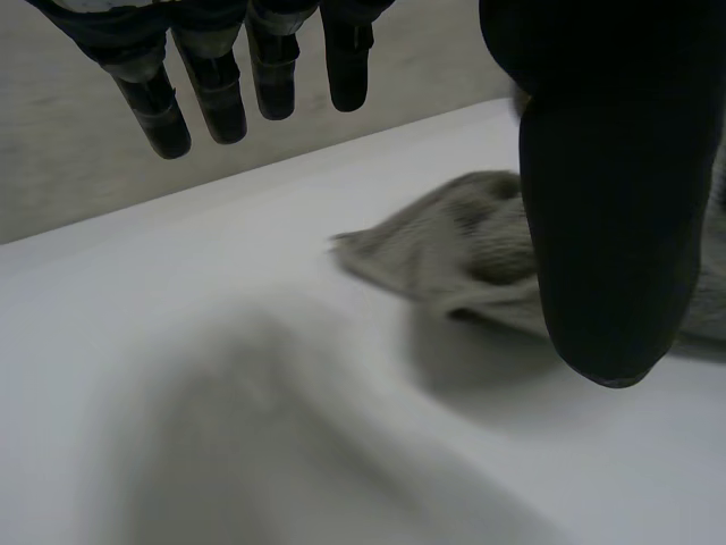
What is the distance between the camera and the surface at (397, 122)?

822 millimeters

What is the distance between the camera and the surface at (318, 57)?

696 millimeters

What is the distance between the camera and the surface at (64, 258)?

425 millimeters

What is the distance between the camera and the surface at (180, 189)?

627 millimeters

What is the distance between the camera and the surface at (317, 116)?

725 millimeters

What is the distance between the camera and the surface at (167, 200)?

585 millimeters

